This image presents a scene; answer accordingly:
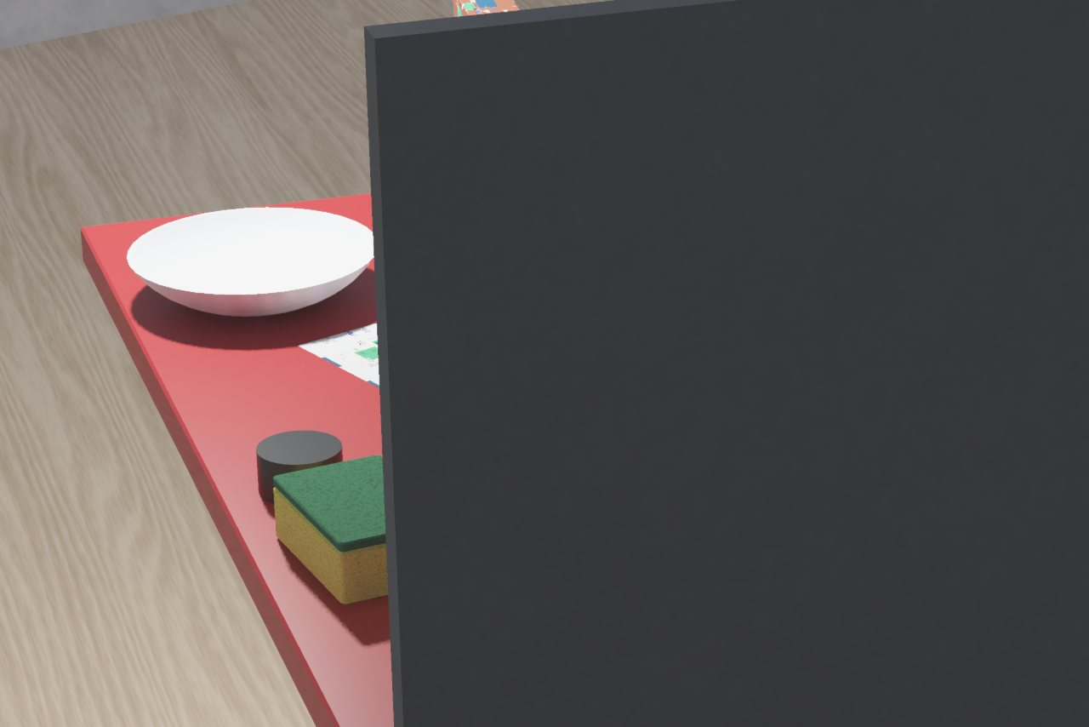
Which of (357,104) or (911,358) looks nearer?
(911,358)

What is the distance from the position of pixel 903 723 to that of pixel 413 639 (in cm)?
26.6

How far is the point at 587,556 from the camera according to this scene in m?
1.59

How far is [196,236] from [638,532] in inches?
37.27

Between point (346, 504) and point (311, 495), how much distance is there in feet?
0.08

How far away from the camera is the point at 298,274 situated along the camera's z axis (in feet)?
8.05

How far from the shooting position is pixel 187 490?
150.82 inches

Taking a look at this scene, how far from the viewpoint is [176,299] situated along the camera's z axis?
2.36 m

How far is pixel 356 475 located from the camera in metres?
2.02

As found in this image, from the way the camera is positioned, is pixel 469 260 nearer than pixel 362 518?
Yes

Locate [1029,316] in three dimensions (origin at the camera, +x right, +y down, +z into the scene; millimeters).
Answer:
(234, -23, 1615)

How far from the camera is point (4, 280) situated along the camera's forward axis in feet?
14.69

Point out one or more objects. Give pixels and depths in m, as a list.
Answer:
- bowl [253,259]: 2.475 m

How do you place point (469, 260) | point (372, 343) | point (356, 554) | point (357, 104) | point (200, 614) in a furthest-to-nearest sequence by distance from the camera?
1. point (357, 104)
2. point (200, 614)
3. point (372, 343)
4. point (356, 554)
5. point (469, 260)

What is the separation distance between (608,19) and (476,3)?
100.2 cm

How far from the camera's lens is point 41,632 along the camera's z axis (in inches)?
138.00

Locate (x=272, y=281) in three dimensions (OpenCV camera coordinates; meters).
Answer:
(-0.198, -0.060, 2.440)

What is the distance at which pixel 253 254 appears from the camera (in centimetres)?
247.8
